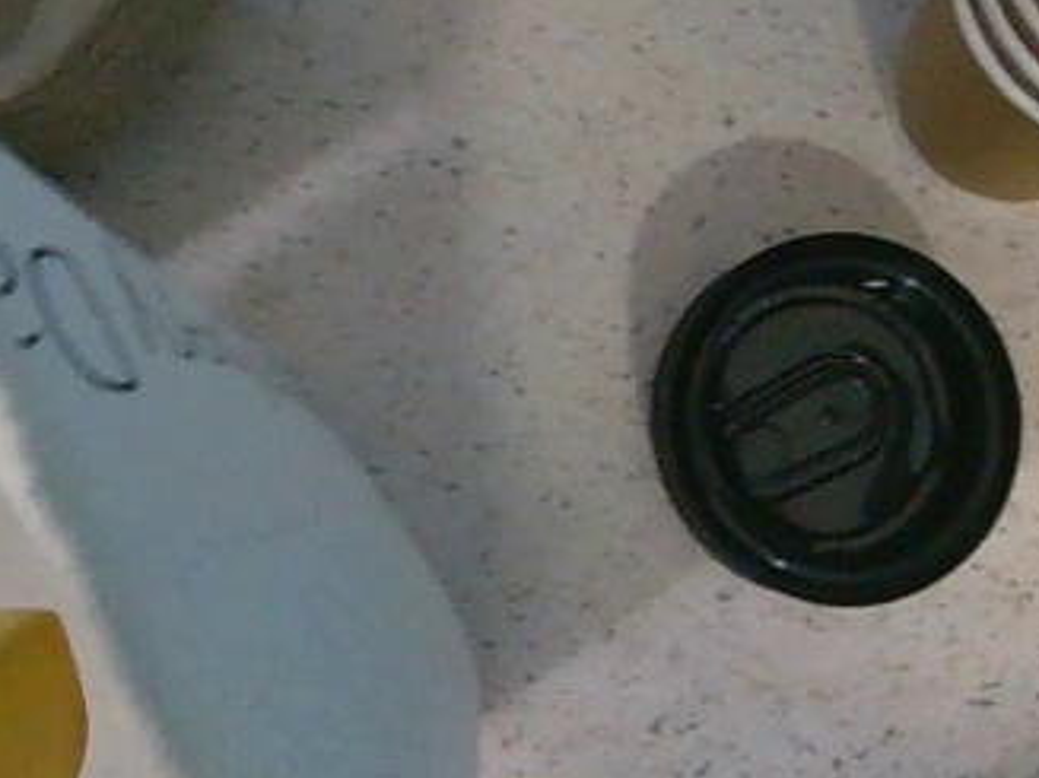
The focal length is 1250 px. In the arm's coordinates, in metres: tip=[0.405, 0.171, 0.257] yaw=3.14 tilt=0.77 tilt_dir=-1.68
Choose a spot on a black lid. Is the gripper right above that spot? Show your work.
Black lid: at (834, 389)
Going straight down, the gripper lands at: (532, 619)
Error right in the image ~ 0.076 m
Error up in the image ~ 0.056 m
Image right, in the arm's axes = (cos(yaw), sin(yaw)) = (cos(3.14), sin(3.14)) = (-1.000, 0.002)
Image up, in the arm's axes = (-sin(yaw), cos(yaw)) = (-0.002, -1.000)
Move = error right * image right + error up * image up = 0.076 * (-1.000, 0.002) + 0.056 * (-0.002, -1.000) = (-0.076, -0.056) m
Goal = tip + move = (0.405, 0.171) + (-0.076, -0.056) = (0.329, 0.115) m
Length of the move = sqrt((-0.076)**2 + (-0.056)**2) = 0.094 m
Lined up (within 0.02 m)? 0.094 >= 0.02, so no
